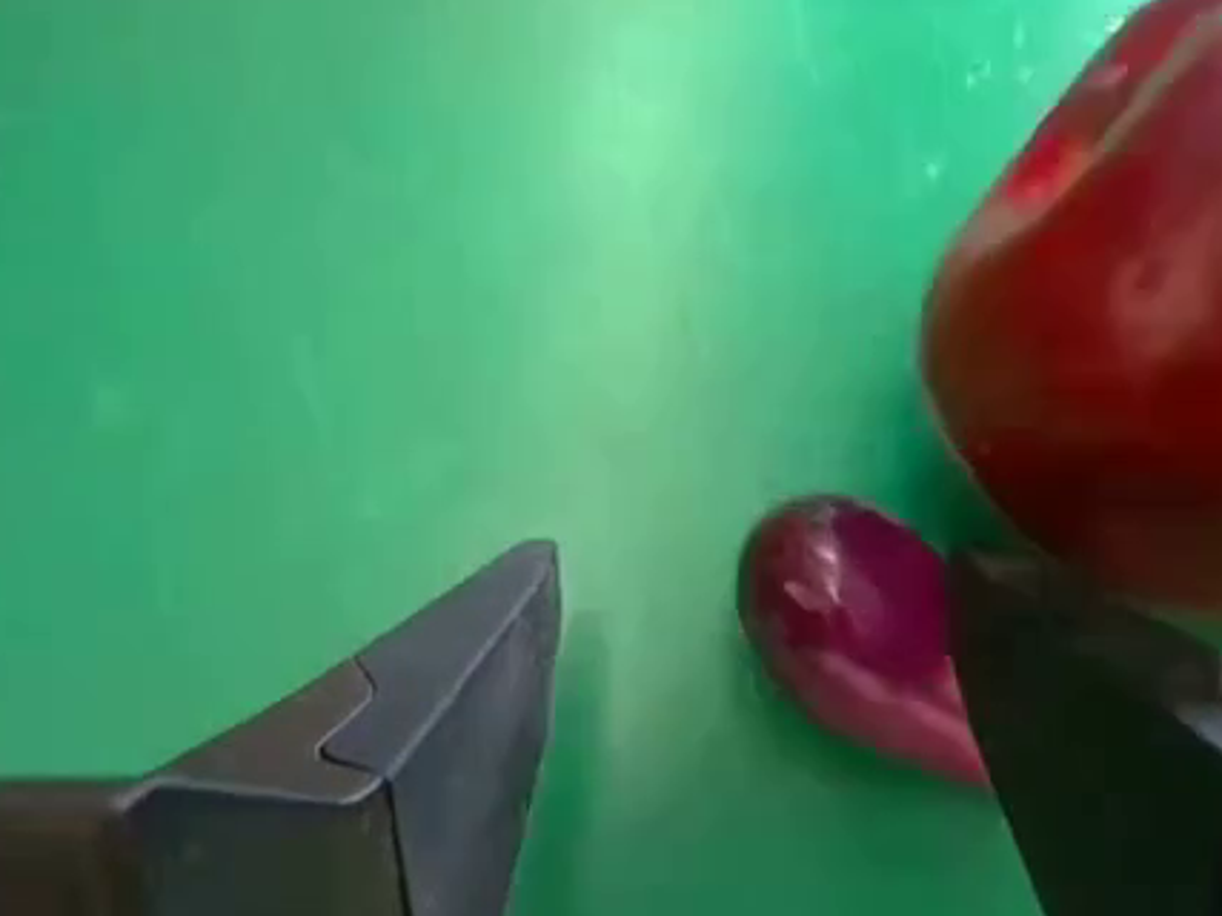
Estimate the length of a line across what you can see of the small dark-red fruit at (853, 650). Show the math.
True span ≈ 3.4 cm
Opposite edges: (822, 497), (873, 746)
Span in pixels = sqrt((873 - 822)^2 + (746 - 497)^2) = 254 px
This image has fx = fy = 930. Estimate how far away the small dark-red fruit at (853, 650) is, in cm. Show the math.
Depth = focal length * true span / span in pixels = 930 * 3.4 / 254 = 12.4 cm
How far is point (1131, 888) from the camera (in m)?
0.07
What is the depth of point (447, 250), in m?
0.15
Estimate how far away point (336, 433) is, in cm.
13.7
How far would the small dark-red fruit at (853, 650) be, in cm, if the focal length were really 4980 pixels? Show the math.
Depth = focal length * true span / span in pixels = 4980 * 3.4 / 254 = 66.7 cm
